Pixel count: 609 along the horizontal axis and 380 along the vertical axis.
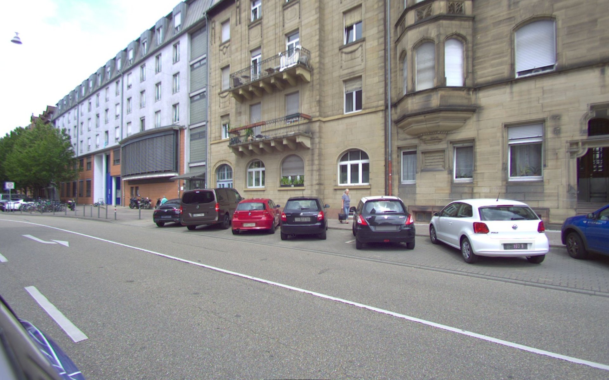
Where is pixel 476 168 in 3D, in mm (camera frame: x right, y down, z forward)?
(6982, -798, 12516)

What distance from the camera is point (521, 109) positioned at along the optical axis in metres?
11.6

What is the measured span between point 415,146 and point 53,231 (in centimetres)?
1725

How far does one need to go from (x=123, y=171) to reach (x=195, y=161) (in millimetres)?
13017

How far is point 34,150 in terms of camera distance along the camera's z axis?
40242 mm

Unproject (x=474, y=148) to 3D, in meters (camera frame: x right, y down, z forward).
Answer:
(7.10, -1.58, 12.90)

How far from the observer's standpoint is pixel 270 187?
777 inches

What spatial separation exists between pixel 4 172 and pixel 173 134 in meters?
49.5

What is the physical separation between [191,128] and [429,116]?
68.6 feet

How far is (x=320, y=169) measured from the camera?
1726cm

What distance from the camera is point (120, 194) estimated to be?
41303 mm

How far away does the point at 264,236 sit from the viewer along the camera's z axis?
12439mm

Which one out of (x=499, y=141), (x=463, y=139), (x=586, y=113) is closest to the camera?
(x=586, y=113)

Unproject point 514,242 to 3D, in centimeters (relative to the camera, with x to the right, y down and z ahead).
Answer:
(459, 112, 678)

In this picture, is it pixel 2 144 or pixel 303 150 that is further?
pixel 2 144

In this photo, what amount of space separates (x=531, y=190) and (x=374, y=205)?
605 cm

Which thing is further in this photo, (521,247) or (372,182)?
(372,182)

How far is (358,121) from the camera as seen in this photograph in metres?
16.1

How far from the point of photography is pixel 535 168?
11.8 m

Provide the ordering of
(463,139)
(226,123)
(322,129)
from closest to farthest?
(463,139) → (322,129) → (226,123)

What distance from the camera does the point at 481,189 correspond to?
1240 centimetres

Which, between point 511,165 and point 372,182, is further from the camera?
point 372,182

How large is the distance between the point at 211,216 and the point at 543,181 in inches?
503
